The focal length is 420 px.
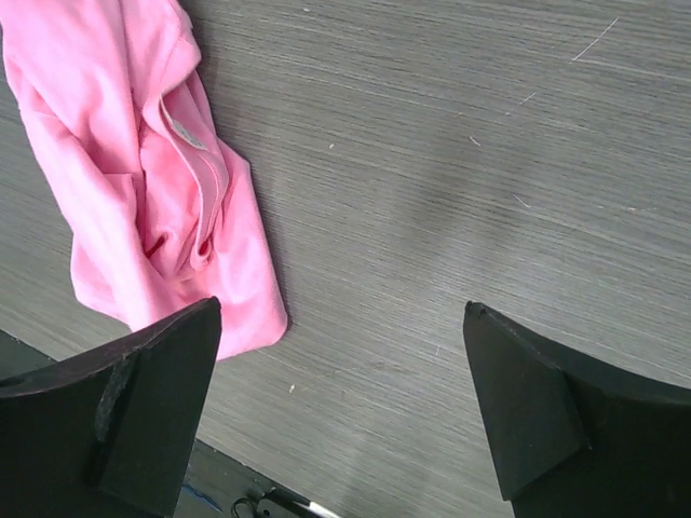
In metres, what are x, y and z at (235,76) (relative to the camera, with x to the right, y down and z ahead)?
(-0.081, -0.133, 0.306)

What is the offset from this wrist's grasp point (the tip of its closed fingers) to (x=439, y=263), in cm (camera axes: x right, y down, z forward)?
(6.5, -1.4, 13.5)

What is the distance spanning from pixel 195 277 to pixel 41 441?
274 mm

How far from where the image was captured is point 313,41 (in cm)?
28.2

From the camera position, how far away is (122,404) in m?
0.09

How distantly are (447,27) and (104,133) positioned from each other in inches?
9.30

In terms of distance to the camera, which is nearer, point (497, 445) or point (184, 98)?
point (497, 445)

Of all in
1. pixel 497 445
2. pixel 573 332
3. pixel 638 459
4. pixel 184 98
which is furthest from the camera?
pixel 184 98

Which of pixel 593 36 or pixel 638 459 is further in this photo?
pixel 593 36

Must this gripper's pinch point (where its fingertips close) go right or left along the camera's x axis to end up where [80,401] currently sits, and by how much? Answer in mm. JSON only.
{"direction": "left", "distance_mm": 43}

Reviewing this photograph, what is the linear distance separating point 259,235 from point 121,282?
10.1 cm

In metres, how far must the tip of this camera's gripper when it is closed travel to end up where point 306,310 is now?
0.18

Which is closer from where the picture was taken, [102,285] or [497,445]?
[497,445]

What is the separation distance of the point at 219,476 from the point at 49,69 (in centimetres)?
35.3

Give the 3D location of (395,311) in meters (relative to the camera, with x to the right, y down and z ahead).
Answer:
(0.034, 0.038, 0.301)

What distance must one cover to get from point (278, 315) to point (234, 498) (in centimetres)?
19.7

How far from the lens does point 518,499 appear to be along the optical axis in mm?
101

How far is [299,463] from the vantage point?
0.36 metres

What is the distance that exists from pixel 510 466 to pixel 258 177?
26.1 cm

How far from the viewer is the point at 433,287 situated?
289mm

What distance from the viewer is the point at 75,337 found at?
0.42m

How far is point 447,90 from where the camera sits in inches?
10.23

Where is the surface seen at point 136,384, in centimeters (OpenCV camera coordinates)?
(-4.6, 2.7, 9.1)

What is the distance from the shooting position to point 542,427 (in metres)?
0.09

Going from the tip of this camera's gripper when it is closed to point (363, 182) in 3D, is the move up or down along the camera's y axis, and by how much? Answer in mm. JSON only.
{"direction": "up", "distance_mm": 70}

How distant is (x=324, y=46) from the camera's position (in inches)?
11.03

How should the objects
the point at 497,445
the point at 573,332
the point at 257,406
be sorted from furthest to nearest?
the point at 257,406
the point at 573,332
the point at 497,445
